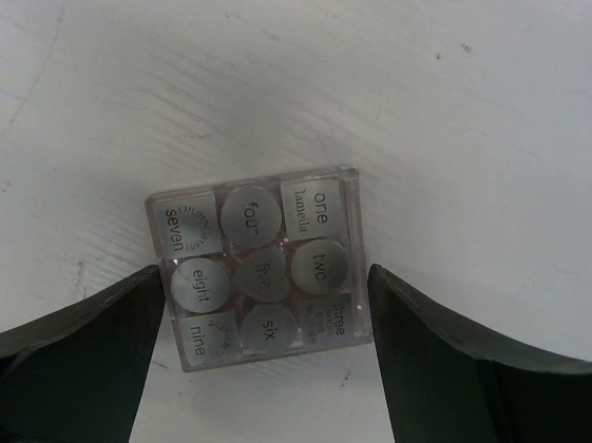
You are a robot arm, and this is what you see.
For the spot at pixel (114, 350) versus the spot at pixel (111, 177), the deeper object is the spot at pixel (111, 177).
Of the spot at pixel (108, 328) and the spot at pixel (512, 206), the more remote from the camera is the spot at pixel (512, 206).
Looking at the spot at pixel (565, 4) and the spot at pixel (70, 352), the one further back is the spot at pixel (565, 4).
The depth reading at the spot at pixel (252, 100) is 0.137 metres.
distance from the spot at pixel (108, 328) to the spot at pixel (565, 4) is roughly 0.172 metres
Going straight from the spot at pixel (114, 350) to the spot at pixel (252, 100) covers 0.086 metres.
